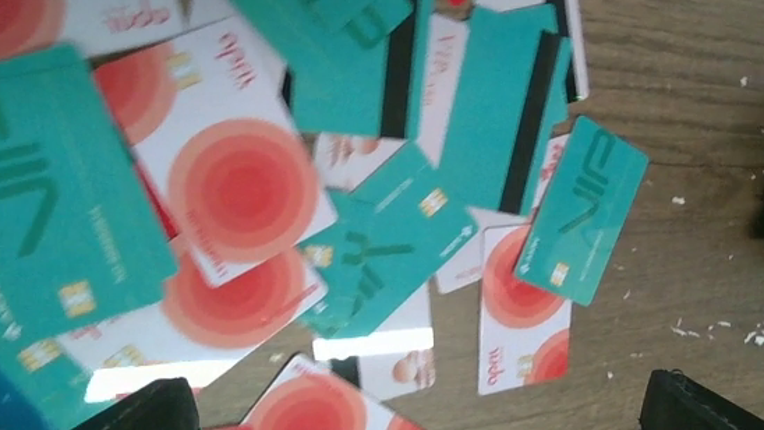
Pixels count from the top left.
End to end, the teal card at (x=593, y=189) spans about 8.5 centimeters.
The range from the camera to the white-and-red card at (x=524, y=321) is 27.5 centimeters.
